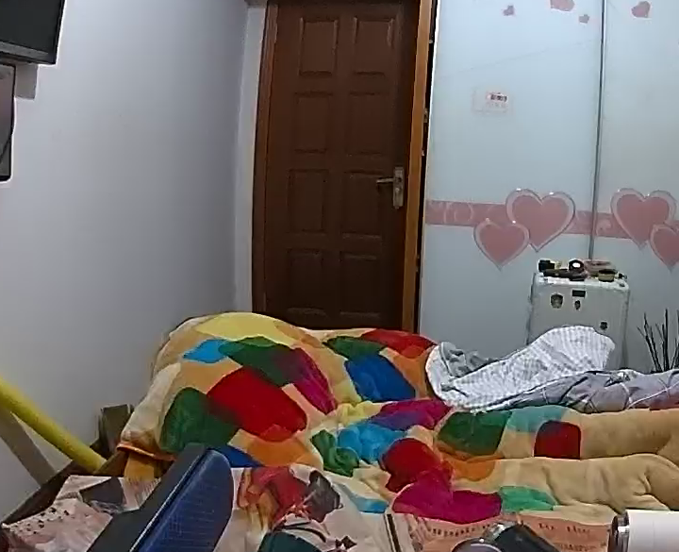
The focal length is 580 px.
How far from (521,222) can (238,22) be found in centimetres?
184.1

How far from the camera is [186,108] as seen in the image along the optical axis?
2.468 meters

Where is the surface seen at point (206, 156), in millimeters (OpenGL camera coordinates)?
(-665, 572, -2740)

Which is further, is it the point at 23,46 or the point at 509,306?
the point at 509,306

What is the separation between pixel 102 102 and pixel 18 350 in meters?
0.863

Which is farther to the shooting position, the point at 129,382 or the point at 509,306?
the point at 509,306

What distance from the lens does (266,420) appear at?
0.945 meters

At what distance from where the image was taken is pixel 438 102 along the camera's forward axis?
2.297 metres

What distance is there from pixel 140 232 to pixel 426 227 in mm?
1165

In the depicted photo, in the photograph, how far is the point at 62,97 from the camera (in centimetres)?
159.3

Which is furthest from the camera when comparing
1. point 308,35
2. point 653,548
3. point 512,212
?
point 308,35

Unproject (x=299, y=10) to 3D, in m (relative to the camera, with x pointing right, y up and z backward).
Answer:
(-0.277, 1.442, -2.963)

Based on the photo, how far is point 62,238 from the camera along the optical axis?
1.678 metres

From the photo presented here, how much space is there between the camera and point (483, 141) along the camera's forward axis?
228.1 cm

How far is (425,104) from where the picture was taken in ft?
7.506

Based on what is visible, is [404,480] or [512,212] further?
[512,212]

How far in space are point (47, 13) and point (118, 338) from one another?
3.775ft

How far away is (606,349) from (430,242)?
1186 mm

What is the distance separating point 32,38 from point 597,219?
7.029 feet

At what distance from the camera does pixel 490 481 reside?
0.871 metres

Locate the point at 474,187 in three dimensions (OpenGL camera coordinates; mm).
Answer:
(549, 367, -2317)

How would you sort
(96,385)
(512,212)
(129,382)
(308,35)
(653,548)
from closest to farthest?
(653,548) < (96,385) < (129,382) < (512,212) < (308,35)

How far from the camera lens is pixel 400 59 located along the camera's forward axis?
287.6 cm
